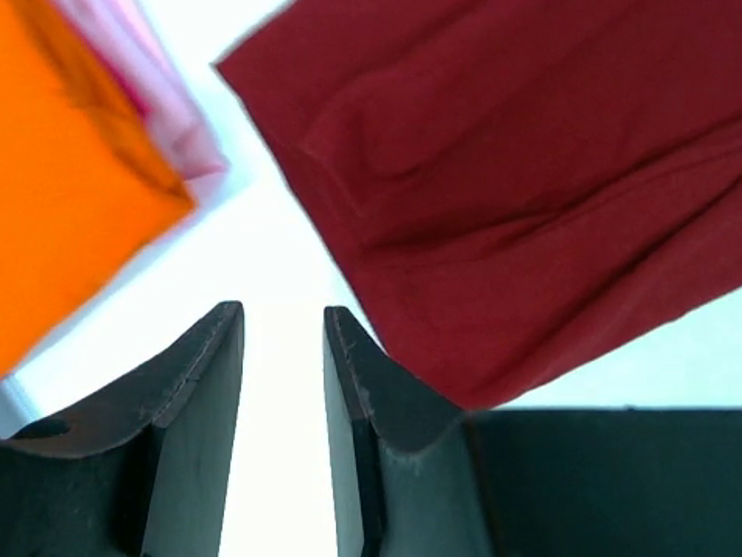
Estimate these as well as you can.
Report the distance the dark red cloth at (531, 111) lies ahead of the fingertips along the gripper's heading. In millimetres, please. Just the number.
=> 139
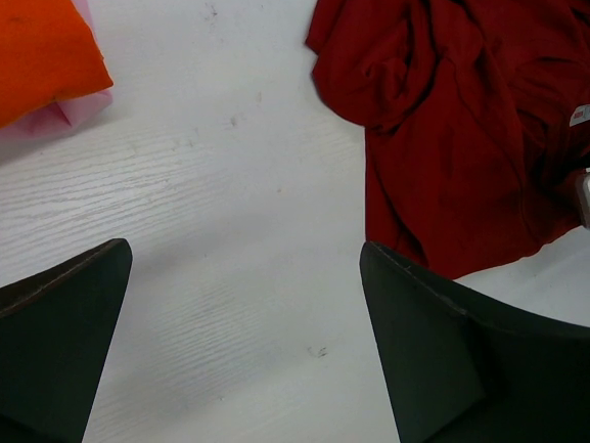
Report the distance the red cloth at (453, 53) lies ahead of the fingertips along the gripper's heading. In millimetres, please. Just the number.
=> 220
